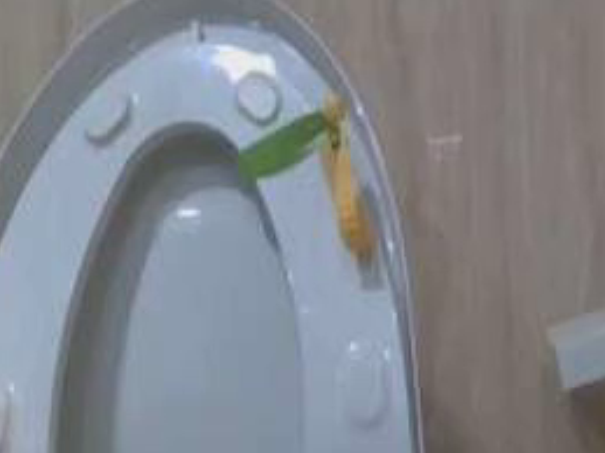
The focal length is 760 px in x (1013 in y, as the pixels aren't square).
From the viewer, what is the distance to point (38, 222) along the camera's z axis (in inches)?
26.21

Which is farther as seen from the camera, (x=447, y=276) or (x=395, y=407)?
(x=447, y=276)

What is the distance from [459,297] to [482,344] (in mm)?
48

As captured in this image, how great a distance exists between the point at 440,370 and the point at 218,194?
32.1 centimetres

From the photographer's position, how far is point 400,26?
878 millimetres

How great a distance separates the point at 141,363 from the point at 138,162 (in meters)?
0.127

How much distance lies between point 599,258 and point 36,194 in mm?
566

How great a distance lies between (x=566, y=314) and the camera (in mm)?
817

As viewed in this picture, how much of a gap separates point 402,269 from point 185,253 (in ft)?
0.639

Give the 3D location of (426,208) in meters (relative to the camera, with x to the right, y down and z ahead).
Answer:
(0.143, -0.016, 0.864)

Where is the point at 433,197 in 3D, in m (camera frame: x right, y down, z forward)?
(0.151, -0.026, 0.862)

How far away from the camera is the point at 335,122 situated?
0.626 meters

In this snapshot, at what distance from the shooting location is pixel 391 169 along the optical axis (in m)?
0.871

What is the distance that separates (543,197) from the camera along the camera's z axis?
829 mm

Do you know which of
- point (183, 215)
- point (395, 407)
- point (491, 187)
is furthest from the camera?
point (491, 187)

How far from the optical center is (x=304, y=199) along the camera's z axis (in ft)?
2.061

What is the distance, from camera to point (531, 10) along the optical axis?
84.4cm

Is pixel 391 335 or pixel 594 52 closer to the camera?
pixel 391 335

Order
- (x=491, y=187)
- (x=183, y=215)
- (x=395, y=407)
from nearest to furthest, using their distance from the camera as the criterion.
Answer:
1. (x=395, y=407)
2. (x=183, y=215)
3. (x=491, y=187)

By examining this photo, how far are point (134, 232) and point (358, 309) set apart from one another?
0.679 ft

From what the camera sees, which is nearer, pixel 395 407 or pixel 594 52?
pixel 395 407

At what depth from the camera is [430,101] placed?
86.5 centimetres

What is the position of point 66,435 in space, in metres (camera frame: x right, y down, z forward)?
(-0.180, 0.123, 0.620)
